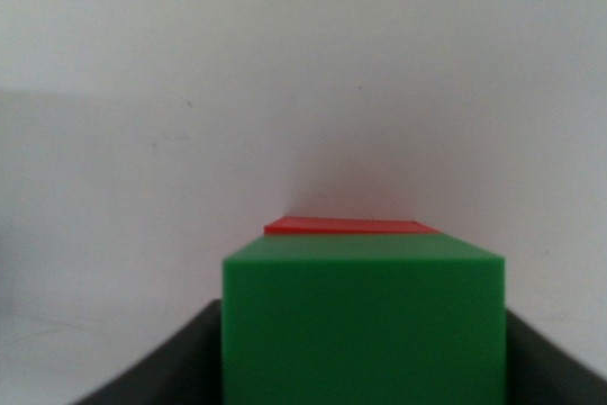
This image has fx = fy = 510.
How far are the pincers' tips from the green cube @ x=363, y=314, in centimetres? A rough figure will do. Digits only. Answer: 3
